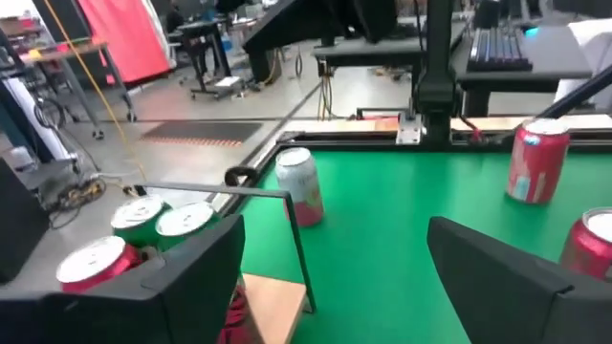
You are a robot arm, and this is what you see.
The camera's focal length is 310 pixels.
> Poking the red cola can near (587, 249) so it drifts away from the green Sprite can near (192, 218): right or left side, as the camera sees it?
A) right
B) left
B) left
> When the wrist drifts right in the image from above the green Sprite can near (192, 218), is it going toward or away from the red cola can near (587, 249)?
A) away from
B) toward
B) toward
